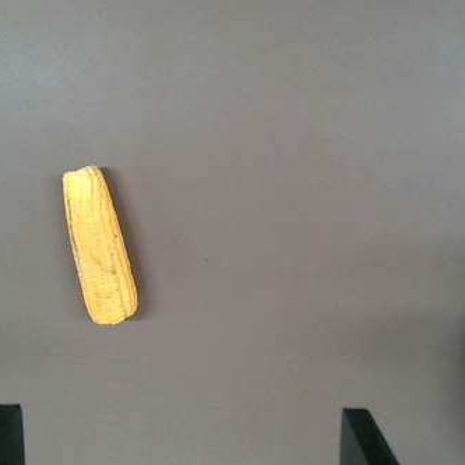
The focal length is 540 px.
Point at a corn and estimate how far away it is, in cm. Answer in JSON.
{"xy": [94, 225], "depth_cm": 51.1}
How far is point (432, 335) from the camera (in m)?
0.556
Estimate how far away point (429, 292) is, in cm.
54.9
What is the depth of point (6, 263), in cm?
56.4
